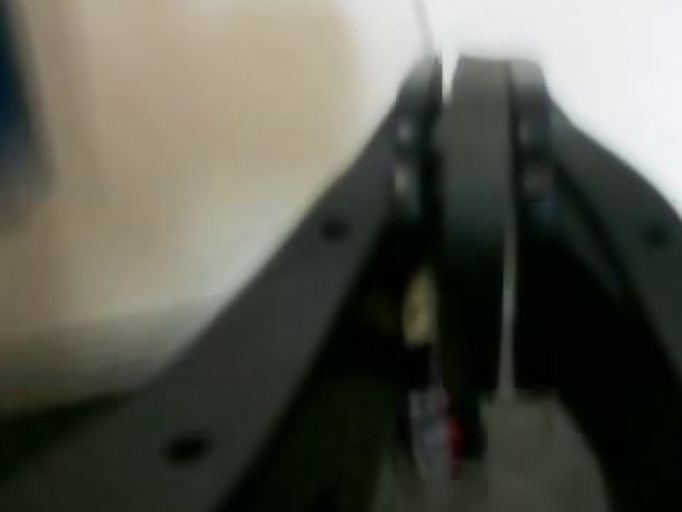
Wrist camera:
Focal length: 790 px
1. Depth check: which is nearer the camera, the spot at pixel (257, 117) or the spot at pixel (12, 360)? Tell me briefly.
The spot at pixel (257, 117).
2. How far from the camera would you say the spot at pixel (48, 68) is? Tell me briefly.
Depth: 23.0 cm.
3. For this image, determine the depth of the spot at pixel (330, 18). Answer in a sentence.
It's roughly 20.8 cm from the lens.
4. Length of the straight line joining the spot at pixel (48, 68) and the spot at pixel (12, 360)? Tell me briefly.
Roughly 8.9 cm in a straight line.
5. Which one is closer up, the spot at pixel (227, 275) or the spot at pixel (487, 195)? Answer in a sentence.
The spot at pixel (487, 195) is closer.
